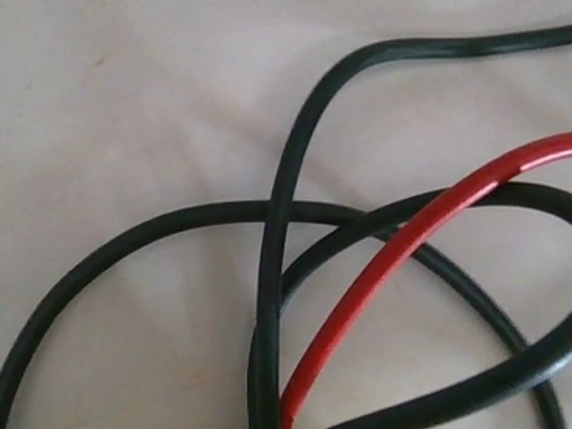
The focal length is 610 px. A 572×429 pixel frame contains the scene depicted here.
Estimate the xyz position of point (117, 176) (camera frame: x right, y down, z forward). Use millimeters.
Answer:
(-26, -6, 92)

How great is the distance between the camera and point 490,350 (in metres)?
0.101

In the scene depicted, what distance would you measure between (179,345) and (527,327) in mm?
57

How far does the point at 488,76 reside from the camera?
103mm

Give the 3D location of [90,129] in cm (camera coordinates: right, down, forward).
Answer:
(-2.9, -1.3, 9.2)

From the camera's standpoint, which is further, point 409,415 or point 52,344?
point 52,344

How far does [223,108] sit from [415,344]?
49 mm

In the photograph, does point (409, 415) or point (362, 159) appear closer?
point (409, 415)

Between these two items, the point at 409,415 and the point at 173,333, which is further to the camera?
the point at 173,333

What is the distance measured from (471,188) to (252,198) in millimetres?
33

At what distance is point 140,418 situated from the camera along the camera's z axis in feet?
0.298

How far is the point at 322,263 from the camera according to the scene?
3.68 inches

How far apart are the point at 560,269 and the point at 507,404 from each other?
0.080 ft

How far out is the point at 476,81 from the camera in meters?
0.103

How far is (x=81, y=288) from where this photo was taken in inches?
3.51

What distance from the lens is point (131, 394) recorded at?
0.091 m

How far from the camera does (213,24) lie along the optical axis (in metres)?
0.096

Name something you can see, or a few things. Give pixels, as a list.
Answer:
- red cable (422, 223)
- black cable (279, 261)
